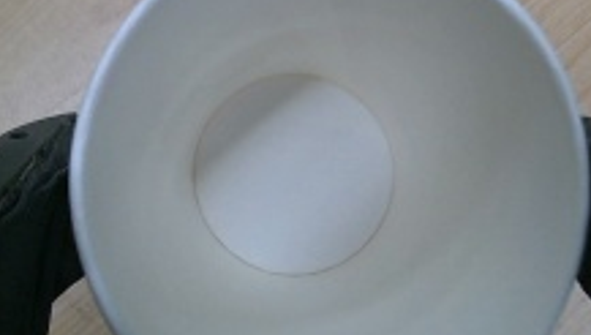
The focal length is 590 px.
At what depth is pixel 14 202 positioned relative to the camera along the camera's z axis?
0.071 meters

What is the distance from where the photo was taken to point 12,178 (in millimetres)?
73

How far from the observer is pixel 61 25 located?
0.519 feet

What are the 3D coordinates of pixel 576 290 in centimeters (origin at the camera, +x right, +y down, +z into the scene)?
(7.6, 3.3, 16.7)

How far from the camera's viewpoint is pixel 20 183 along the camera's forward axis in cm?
7.3

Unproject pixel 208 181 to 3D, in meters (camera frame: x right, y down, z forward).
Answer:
(-0.023, 0.003, 0.155)

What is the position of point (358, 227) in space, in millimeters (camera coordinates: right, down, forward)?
(16, 15, 156)

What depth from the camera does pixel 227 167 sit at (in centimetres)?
15.6

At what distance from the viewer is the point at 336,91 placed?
15.2 centimetres

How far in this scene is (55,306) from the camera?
158 millimetres

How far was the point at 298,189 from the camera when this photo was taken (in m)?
0.157

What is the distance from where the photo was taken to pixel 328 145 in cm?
15.7
